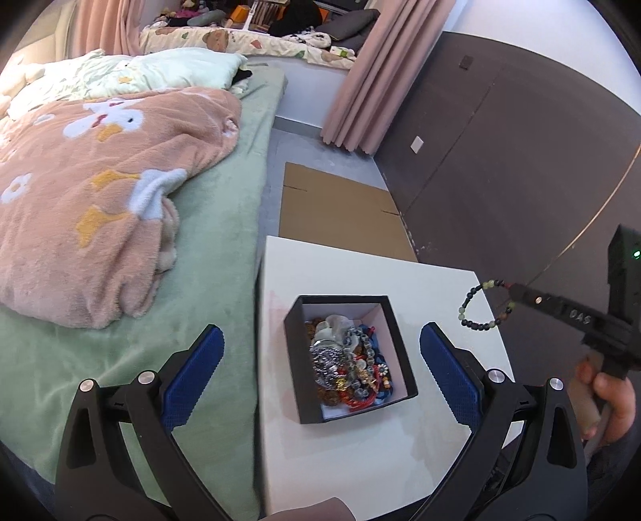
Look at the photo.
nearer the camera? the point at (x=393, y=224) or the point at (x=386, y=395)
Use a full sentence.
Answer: Looking at the point at (x=393, y=224) and the point at (x=386, y=395), the camera sits closer to the point at (x=386, y=395).
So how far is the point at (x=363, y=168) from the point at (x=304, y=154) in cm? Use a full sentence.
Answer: distance from the point at (x=363, y=168) to the point at (x=304, y=154) is roughly 44.0 centimeters
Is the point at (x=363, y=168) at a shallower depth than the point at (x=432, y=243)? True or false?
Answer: False
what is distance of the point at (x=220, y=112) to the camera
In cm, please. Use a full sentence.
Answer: The point at (x=220, y=112) has a depth from the camera of 42.8 centimeters.
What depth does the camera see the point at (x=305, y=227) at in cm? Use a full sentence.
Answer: The point at (x=305, y=227) appears at a camera distance of 105.1 centimeters.
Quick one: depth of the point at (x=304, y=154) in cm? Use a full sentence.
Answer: The distance from the camera to the point at (x=304, y=154) comes out to 147.0 centimeters.
